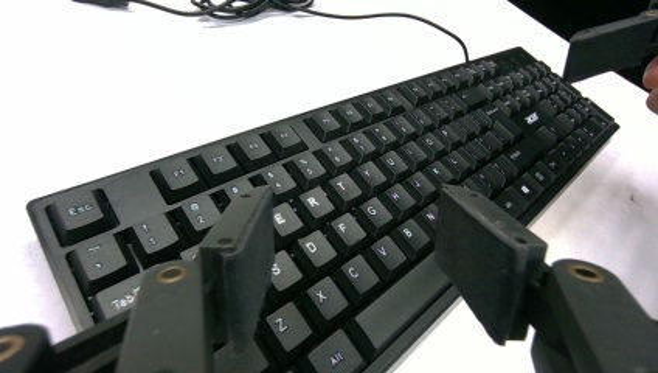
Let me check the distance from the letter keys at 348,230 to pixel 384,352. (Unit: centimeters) about 5.2 cm
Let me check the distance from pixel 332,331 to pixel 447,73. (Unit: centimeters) about 22.1 cm
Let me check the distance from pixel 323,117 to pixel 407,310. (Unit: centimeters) about 11.1 cm
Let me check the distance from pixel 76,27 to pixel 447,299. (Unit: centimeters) about 27.3 cm
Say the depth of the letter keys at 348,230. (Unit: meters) about 0.155 m
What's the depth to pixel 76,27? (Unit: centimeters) about 21.5 cm
